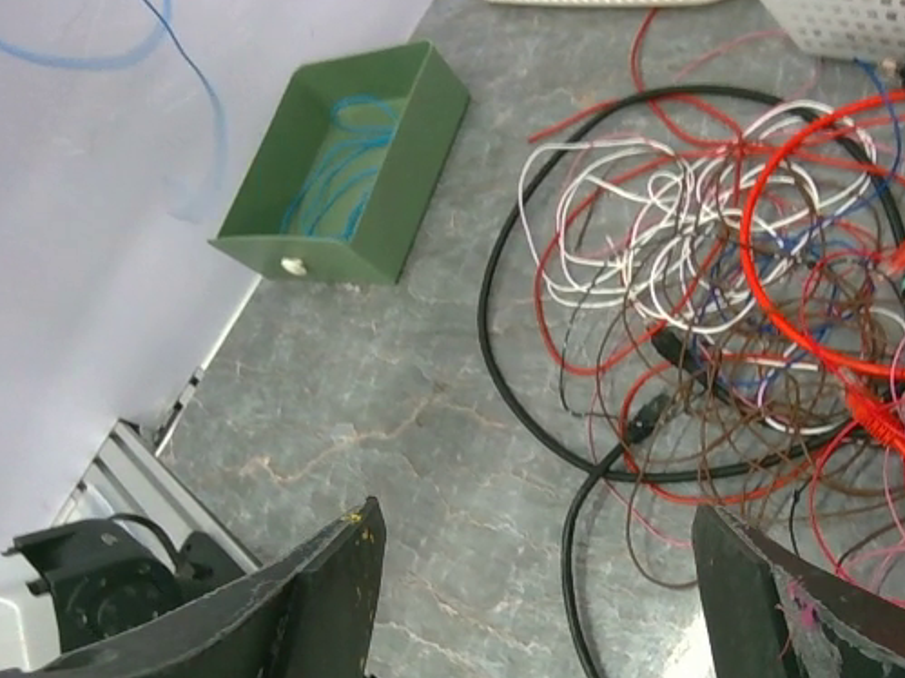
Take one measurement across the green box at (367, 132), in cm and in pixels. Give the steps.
Actual span: about 22.0 cm
Endpoints: (295, 277), (412, 43)
Span in the image = sqrt((412 - 295)^2 + (277 - 43)^2) = 262 px
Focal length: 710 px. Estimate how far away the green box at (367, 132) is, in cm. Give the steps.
Depth = focal length * actual span / span in the image = 710 * 22.0 / 262 = 59.6 cm
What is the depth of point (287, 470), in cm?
56.8
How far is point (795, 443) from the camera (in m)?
0.366
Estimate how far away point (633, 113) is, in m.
0.515
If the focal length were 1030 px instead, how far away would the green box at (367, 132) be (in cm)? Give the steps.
Depth = focal length * actual span / span in the image = 1030 * 22.0 / 262 = 86.5 cm
